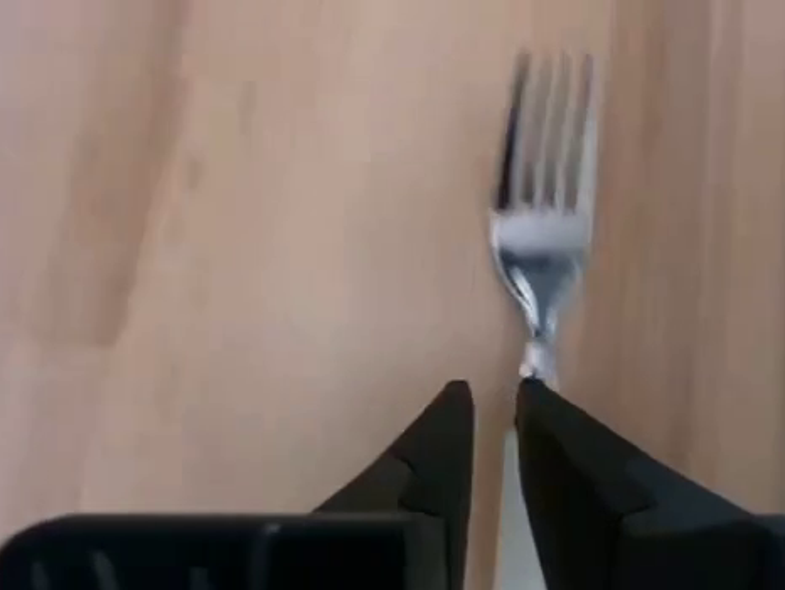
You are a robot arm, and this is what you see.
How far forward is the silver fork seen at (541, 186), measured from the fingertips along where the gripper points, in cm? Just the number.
4.0
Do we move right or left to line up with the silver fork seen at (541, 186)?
right
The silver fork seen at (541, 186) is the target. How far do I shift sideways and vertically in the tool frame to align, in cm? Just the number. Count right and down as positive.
[1.2, -3.6]
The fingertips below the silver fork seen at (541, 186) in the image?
yes
